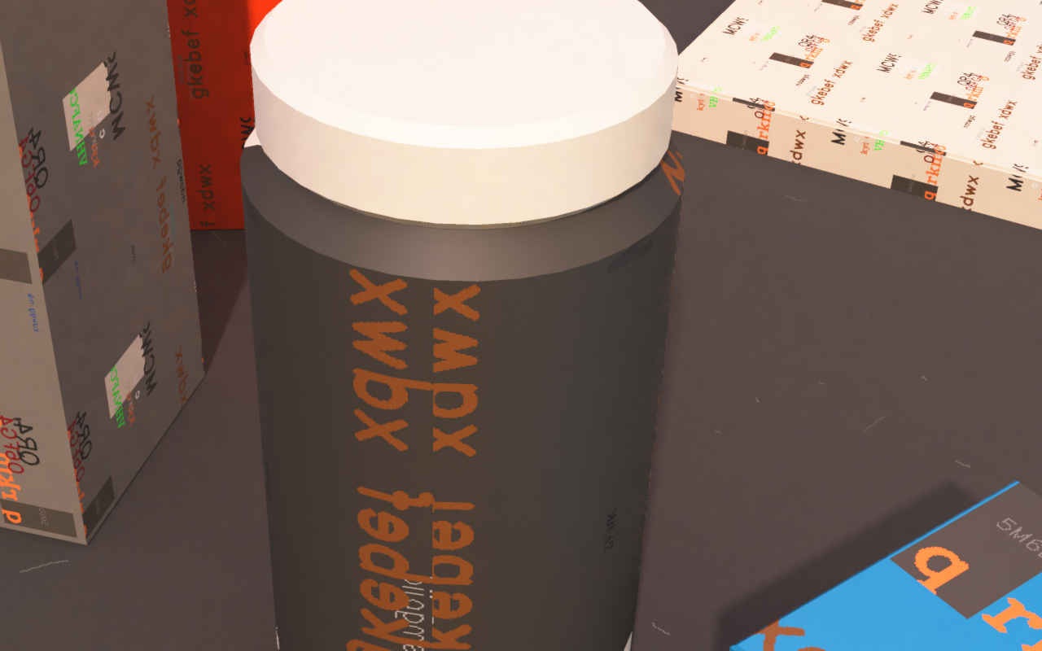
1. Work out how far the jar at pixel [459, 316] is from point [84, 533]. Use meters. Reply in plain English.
0.146 meters or so.
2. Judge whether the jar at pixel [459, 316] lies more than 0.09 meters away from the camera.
yep
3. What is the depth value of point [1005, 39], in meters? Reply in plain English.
The depth is 0.502 meters.
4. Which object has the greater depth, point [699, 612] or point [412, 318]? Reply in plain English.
Point [699, 612] is further away.
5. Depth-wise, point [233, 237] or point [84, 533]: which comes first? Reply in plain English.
The closer one is point [84, 533].
